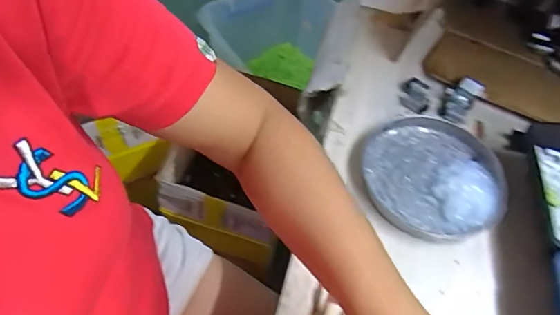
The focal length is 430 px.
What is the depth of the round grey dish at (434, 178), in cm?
44.7
